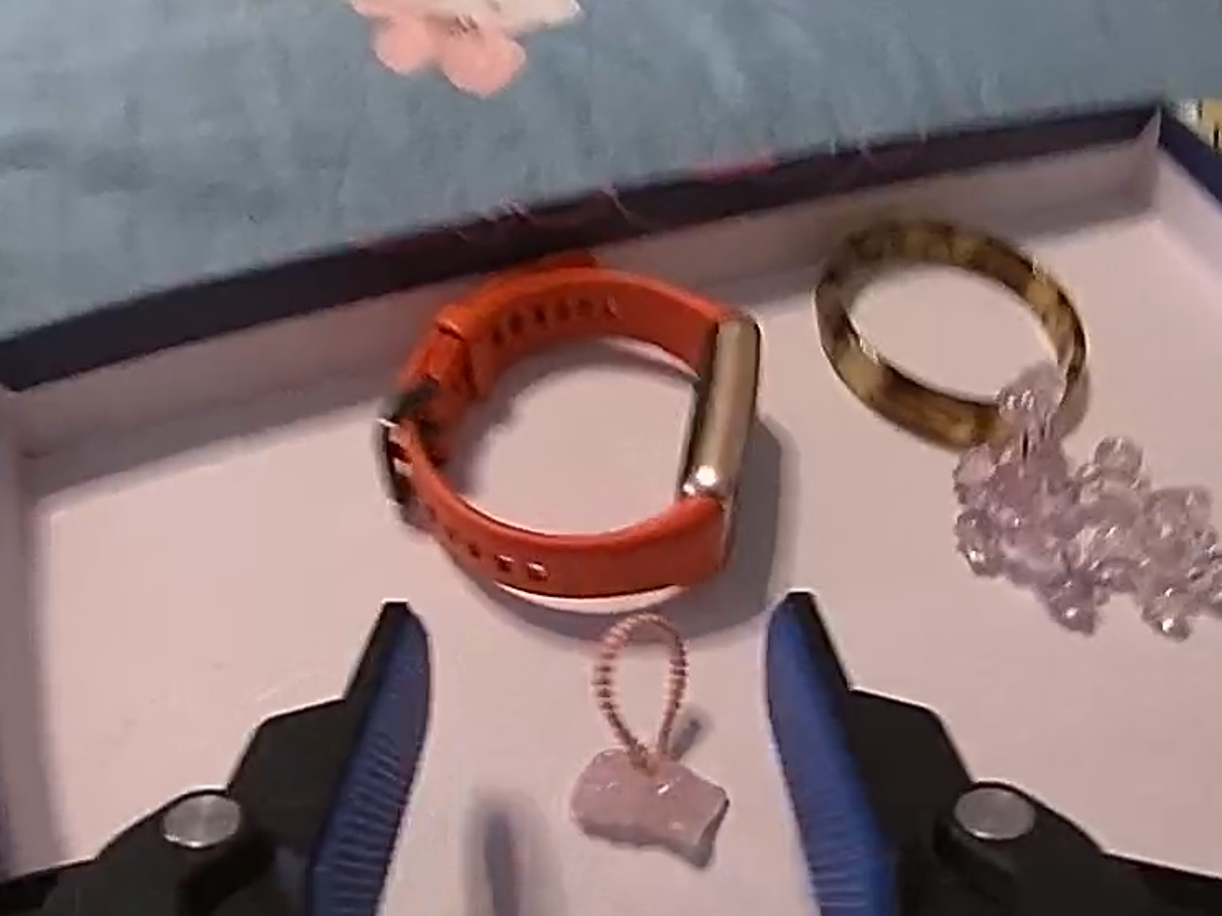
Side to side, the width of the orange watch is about 5.8 centimetres.
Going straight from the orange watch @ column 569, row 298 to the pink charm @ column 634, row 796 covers 9.5 centimetres.
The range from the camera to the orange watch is 19.5 centimetres.
